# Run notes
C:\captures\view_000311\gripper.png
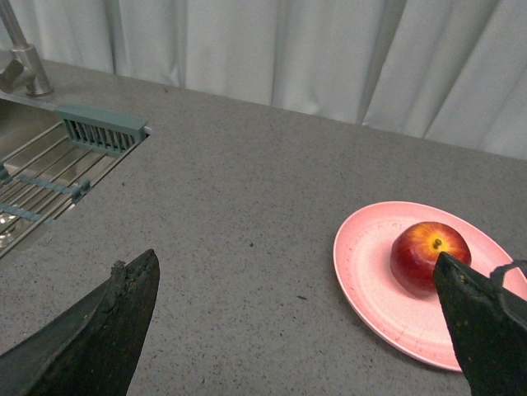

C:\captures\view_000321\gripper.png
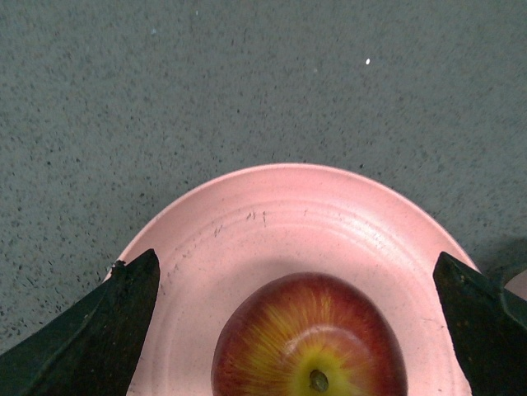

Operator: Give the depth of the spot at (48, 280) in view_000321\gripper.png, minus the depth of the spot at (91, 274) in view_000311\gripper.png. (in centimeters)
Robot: -19.5
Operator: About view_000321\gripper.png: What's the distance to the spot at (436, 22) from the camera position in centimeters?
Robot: 33.4
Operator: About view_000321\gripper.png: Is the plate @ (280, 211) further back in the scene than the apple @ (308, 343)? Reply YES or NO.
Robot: YES
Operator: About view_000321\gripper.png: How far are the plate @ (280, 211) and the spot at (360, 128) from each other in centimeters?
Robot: 10.6
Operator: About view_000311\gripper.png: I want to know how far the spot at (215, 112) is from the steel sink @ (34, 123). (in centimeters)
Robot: 38.6
